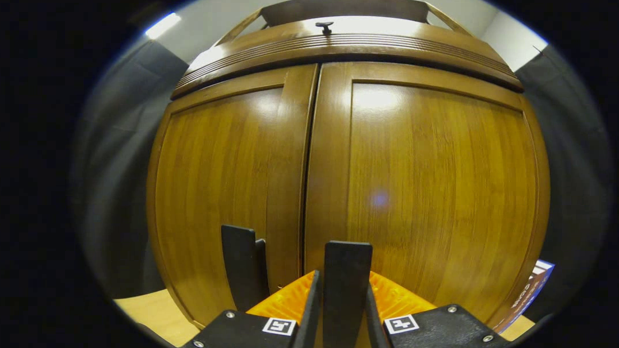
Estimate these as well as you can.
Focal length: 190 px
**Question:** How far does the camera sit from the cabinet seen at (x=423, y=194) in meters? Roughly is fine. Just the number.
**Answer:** 0.13

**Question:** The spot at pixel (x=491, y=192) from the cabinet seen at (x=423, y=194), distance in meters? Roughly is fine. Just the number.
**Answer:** 0.08

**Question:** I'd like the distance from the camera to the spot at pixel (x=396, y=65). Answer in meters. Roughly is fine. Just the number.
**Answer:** 0.15

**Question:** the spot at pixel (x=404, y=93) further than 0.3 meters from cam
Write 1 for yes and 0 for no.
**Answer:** 0

